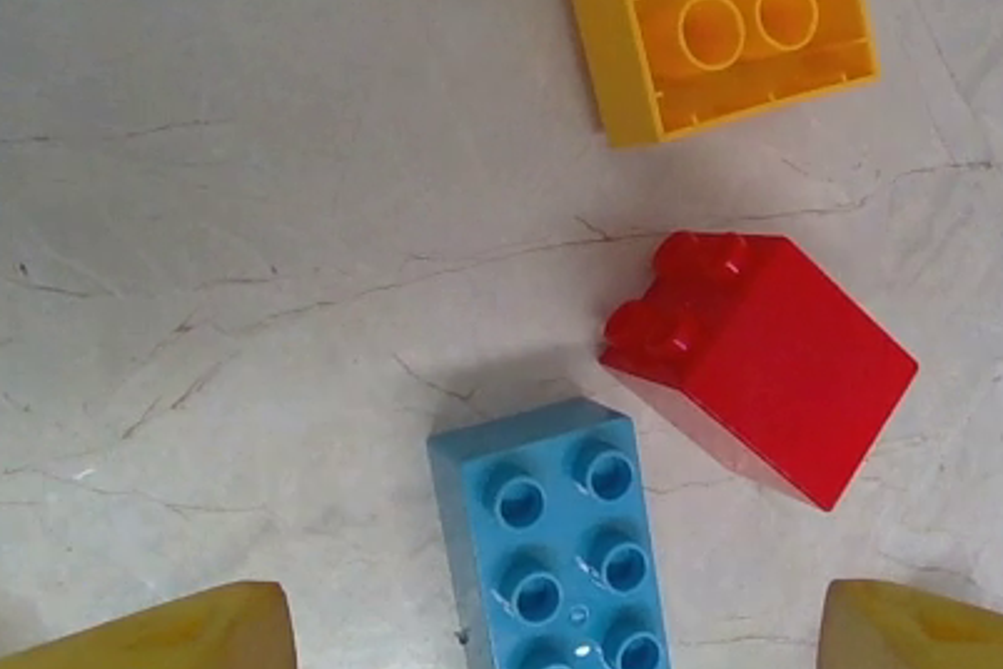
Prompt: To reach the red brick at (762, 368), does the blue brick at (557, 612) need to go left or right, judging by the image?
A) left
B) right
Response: B)

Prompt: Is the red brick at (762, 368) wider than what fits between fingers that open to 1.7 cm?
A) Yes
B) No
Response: A)

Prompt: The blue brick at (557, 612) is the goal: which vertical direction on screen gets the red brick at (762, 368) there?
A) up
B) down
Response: B)

